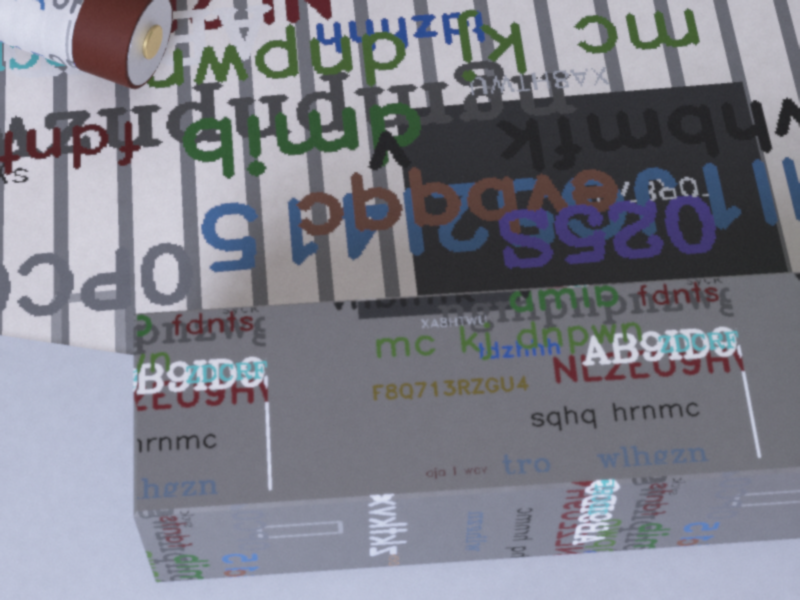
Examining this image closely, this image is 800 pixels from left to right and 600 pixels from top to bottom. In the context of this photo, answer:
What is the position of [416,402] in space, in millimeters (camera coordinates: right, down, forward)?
(3, 21, 367)

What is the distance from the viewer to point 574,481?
358 millimetres

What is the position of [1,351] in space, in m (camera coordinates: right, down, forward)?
(-0.095, 0.012, 0.417)

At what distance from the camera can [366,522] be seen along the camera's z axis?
14.43 inches

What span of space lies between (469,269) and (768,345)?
84 millimetres

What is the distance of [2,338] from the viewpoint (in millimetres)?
419

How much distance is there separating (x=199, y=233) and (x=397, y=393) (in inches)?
3.53

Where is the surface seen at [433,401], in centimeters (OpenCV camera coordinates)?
(0.7, 2.1, 36.7)

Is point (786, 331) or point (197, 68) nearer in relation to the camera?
point (786, 331)

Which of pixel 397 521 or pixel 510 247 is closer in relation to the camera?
pixel 397 521

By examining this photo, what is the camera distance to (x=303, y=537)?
0.371 m

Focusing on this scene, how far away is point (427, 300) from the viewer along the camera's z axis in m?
0.379

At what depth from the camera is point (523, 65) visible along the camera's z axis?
459mm

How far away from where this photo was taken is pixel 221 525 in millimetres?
362

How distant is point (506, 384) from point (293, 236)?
0.287 ft

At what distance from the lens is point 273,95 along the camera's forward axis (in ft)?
1.491

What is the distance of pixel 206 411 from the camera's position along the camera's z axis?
0.366 m

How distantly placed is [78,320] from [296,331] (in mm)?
72

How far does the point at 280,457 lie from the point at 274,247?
0.085 meters

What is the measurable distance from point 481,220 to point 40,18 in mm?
121
